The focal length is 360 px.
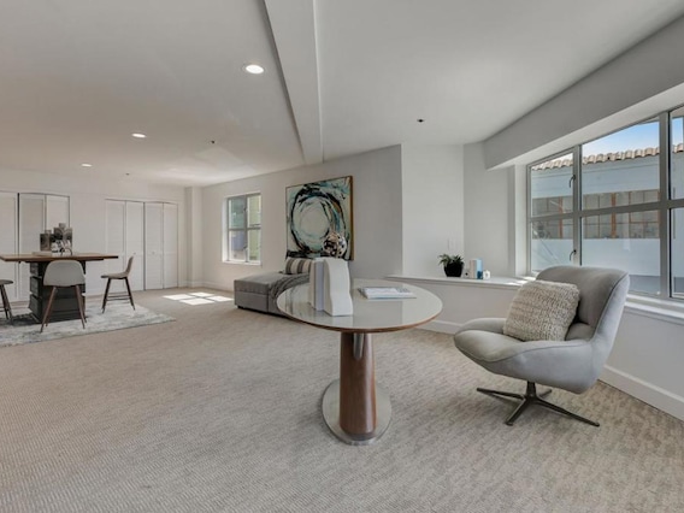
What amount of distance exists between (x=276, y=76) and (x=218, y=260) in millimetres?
5758

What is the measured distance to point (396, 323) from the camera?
1544 millimetres

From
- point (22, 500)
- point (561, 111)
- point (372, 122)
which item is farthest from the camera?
point (372, 122)

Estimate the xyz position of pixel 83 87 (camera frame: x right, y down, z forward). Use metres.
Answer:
(-2.12, -1.39, 2.94)

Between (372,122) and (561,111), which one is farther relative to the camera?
(372,122)

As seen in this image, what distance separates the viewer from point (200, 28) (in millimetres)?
2174

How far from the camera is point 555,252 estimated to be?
387 centimetres

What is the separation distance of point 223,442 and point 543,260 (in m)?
3.74

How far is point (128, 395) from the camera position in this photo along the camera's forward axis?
253 cm

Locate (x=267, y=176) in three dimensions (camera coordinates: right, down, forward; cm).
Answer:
(-139, -150, 671)

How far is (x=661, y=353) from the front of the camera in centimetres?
239

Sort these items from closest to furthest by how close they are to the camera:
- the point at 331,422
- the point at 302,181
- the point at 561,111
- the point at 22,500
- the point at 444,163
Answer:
the point at 22,500 → the point at 331,422 → the point at 561,111 → the point at 444,163 → the point at 302,181

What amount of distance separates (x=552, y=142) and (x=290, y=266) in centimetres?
393

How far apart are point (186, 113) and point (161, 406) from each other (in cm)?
272

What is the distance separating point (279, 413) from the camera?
2261 millimetres

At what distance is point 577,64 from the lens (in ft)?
8.61

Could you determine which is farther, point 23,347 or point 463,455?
point 23,347

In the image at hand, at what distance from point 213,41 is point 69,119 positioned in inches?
96.1

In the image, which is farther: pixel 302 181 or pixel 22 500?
pixel 302 181

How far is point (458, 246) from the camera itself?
15.5ft

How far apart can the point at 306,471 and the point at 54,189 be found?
24.1 feet

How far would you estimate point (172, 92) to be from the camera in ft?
10.0

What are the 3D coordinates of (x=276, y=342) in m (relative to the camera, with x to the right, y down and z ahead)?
(-0.71, 0.93, 3.86)
